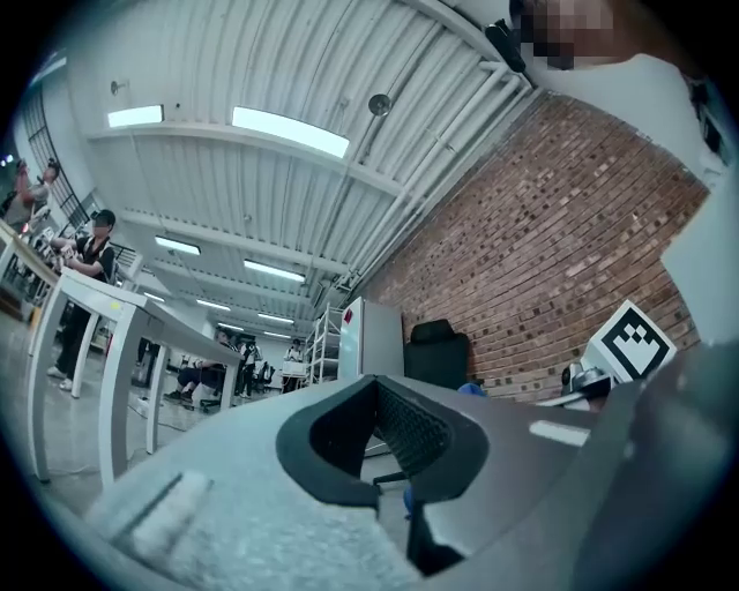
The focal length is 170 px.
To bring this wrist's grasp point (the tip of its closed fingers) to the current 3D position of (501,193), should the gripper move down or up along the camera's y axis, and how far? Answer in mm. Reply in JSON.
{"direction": "up", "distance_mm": 842}

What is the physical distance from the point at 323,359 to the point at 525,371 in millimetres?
2447

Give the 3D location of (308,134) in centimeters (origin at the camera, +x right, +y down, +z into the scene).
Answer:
(-57.0, -141.6, 122.9)

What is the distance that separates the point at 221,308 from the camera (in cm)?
452.4

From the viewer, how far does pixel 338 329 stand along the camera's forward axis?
10.350 ft

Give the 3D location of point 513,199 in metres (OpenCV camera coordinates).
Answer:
(1.078, -0.693, 1.029)

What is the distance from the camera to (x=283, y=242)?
2956 millimetres

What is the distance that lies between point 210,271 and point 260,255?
2004mm

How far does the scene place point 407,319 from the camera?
1972mm

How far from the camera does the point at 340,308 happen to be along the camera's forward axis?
440.4cm

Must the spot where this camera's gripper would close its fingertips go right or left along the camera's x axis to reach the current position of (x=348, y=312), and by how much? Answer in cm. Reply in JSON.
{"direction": "left", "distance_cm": 27.4}

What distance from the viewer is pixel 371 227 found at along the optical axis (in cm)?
271.9

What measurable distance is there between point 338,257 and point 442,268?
87.88 inches

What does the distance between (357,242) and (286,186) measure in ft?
4.749

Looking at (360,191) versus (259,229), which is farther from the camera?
(259,229)

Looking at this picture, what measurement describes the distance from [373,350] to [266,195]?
251.5cm

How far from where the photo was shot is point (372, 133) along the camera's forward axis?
1.511 metres

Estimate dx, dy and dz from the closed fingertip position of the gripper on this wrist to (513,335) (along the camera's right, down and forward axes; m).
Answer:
(0.881, 0.233, 0.797)

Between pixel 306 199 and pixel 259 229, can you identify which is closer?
pixel 306 199

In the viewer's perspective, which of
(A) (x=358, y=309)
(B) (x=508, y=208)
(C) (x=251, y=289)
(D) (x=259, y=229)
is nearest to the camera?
(B) (x=508, y=208)

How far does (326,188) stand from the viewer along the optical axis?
2109 mm

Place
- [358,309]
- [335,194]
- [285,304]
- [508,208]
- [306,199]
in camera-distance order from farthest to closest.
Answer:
[285,304] → [306,199] → [335,194] → [358,309] → [508,208]

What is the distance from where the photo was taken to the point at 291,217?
2486 millimetres

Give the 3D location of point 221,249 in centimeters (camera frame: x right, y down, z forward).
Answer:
(-316.4, -84.4, 297.2)

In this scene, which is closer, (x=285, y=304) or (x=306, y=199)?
(x=306, y=199)

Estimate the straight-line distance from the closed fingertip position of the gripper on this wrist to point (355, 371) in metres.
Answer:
1.531

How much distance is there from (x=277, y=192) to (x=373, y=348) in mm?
2385
